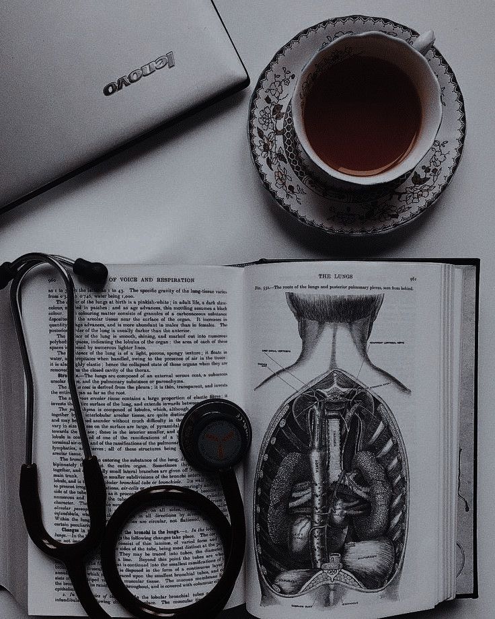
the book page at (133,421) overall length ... 23 centimetres
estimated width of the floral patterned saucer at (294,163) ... 14 centimetres
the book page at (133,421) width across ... 13 centimetres
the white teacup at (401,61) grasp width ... 9 centimetres
